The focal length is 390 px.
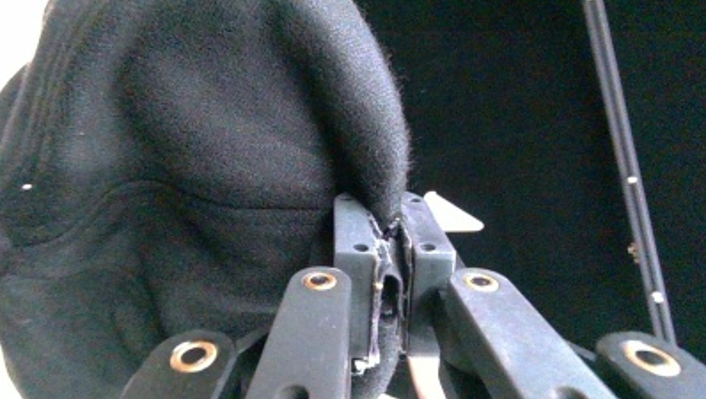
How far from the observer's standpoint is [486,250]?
1.25m

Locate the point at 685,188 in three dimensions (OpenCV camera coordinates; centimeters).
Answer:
(83.2, -2.6, 97.6)

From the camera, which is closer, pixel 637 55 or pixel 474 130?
pixel 637 55

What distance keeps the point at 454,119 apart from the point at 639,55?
0.48 metres

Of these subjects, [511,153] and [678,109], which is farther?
[511,153]

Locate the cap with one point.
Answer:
[181,169]

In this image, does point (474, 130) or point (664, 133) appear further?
point (474, 130)

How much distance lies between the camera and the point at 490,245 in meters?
1.24

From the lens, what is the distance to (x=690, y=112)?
3.111 ft

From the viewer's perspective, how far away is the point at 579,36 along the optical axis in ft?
3.38

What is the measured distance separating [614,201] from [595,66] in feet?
1.20

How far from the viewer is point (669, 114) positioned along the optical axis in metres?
0.97

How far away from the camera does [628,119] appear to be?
1.01 metres

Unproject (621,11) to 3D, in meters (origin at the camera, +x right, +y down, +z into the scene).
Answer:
(0.671, -0.470, 0.976)

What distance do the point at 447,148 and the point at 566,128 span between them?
0.34 meters

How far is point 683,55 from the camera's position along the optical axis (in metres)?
0.94

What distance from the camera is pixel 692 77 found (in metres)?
0.94

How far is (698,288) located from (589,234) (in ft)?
0.88
